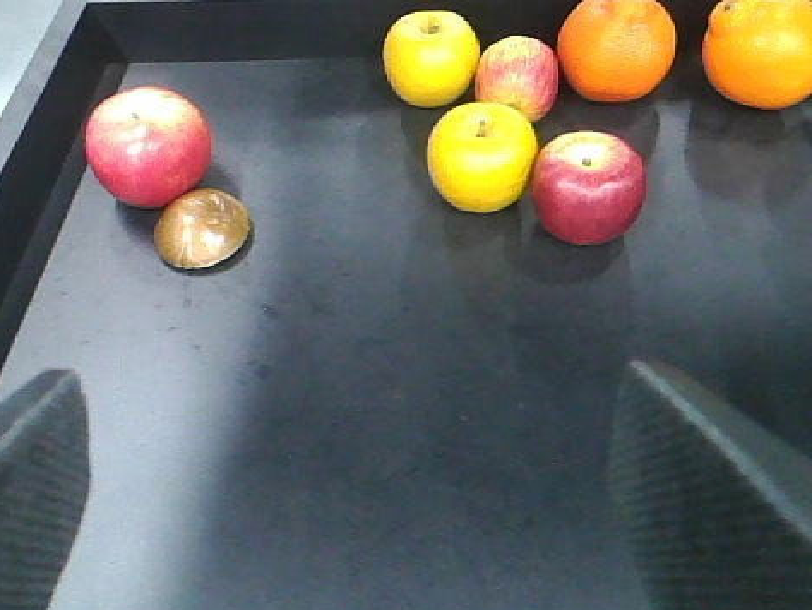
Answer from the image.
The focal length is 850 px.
Is the dark red apple at x=146, y=136 narrower than a width of 7 centimetres?

nope

Toward which side of the image, left or right, must the dark red apple at x=146, y=136 move to be horizontally centred?

right

